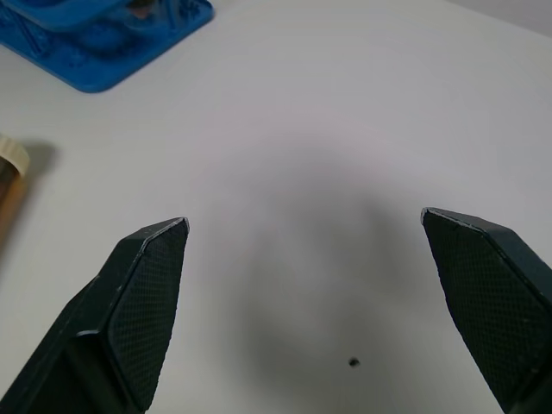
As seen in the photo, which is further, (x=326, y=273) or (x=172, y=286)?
(x=326, y=273)

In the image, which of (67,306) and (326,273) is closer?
(67,306)

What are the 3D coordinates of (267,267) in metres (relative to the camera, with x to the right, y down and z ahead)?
(-0.002, 0.027, 0.153)

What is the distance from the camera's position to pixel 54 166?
190 millimetres

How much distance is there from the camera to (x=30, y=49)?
0.229 m

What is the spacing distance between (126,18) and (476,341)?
0.272m

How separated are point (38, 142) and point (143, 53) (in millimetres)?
95

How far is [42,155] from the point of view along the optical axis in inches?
7.63

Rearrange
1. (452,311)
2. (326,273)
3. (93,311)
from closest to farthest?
(93,311)
(452,311)
(326,273)

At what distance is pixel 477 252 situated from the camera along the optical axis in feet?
0.245

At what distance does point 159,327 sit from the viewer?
7.6 cm

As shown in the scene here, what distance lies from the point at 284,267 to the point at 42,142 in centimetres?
16.2

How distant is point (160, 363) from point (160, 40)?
0.238 metres

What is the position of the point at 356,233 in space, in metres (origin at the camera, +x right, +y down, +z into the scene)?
(0.041, 0.013, 0.165)

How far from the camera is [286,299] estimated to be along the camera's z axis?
0.145 metres

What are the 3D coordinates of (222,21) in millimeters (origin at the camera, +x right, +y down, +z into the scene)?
(-41, -156, 285)

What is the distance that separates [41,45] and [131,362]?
0.246m

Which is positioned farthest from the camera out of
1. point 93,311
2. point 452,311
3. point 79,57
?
point 79,57

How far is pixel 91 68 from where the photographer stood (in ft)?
0.742

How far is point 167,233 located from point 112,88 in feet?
0.623

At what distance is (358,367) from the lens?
0.125m

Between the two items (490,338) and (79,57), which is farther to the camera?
(79,57)

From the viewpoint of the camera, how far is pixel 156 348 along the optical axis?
0.074 meters
